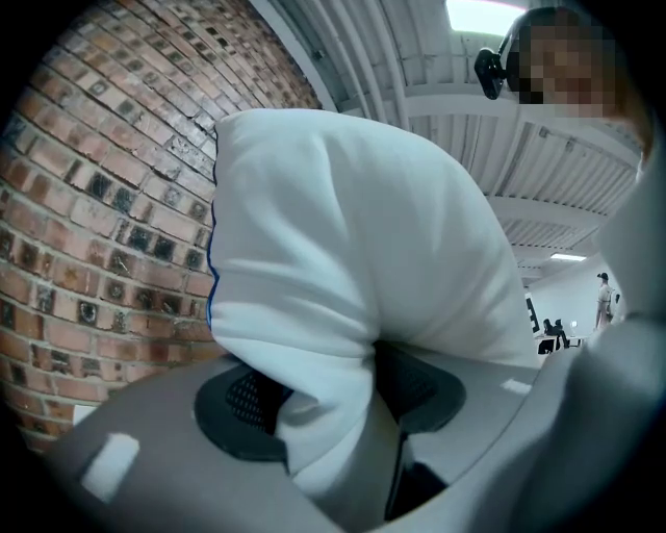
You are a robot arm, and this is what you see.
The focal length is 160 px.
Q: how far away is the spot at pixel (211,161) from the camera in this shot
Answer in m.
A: 0.331
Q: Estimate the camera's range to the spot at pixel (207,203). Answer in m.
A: 0.344
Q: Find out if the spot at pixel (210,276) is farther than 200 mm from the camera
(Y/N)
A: Y
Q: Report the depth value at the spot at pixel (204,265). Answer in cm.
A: 35.0
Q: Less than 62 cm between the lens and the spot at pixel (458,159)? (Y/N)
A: N
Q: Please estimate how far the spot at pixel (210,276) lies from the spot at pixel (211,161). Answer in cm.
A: 32.6
